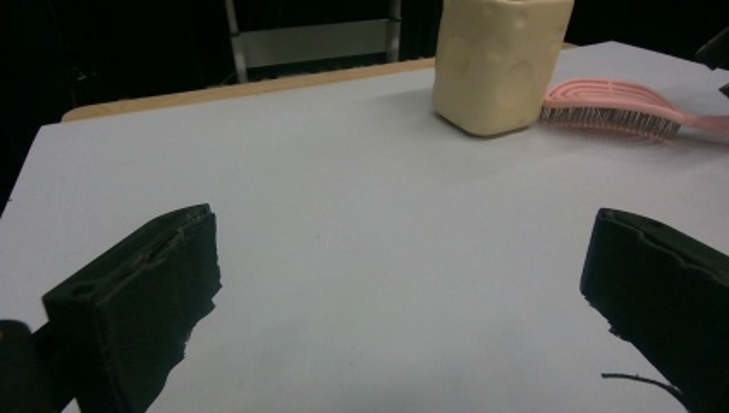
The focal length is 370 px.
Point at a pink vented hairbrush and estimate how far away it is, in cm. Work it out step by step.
Location: (616, 107)
Opposite edges: (633, 133), (640, 85)
Apparent size = sqrt((640 - 633)**2 + (133 - 85)**2) = 49 px
True size ~ 4.6 cm
Depth = focal length * true size / apparent size = 370 * 4.6 / 49 = 34.7 cm
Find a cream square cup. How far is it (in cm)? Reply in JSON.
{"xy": [499, 61], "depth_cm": 28.9}
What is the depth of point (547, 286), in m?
0.202
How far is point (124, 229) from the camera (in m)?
0.232
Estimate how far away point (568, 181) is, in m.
0.284
